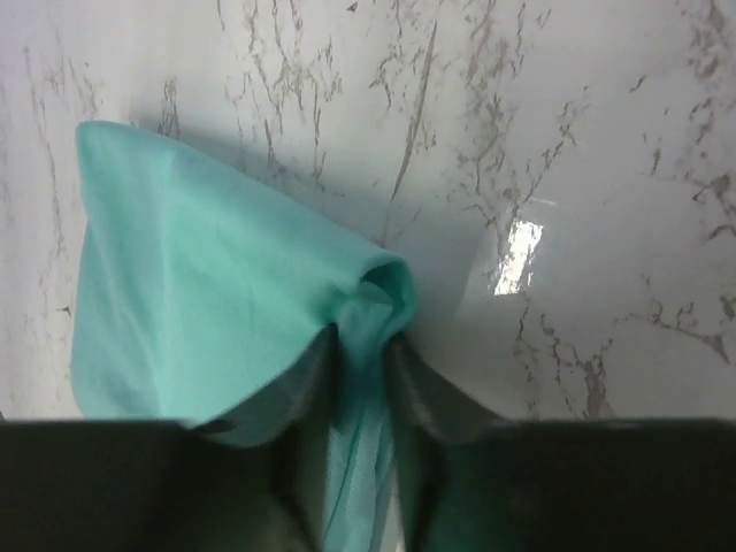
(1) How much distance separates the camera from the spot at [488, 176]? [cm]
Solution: 12.6 centimeters
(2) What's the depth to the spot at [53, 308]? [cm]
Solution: 40.0 centimeters
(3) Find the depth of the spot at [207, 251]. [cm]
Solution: 18.8 centimeters
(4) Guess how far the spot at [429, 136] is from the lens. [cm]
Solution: 13.6 centimeters
